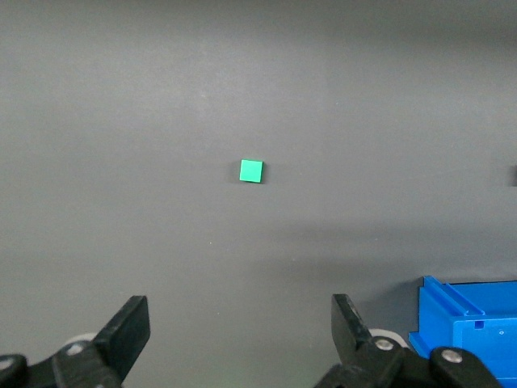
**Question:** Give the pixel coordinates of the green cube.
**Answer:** (x=251, y=170)

